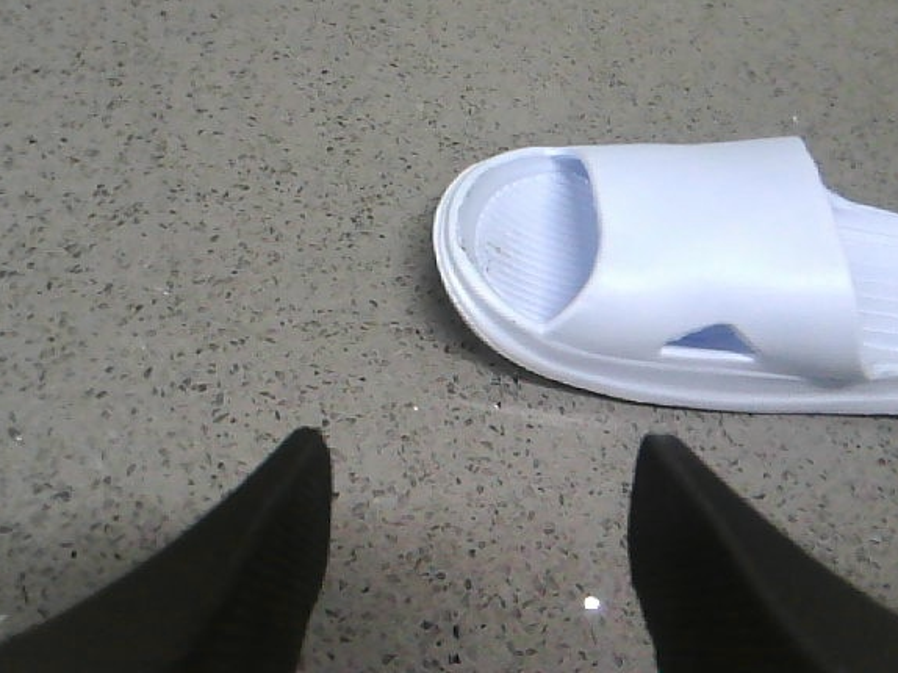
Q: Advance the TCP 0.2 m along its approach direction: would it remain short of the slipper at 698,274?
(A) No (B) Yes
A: (A)
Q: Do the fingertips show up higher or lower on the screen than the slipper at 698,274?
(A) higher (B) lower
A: (B)
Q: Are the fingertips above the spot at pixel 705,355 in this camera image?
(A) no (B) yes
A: (A)
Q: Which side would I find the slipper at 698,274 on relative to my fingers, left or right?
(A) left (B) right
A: (B)
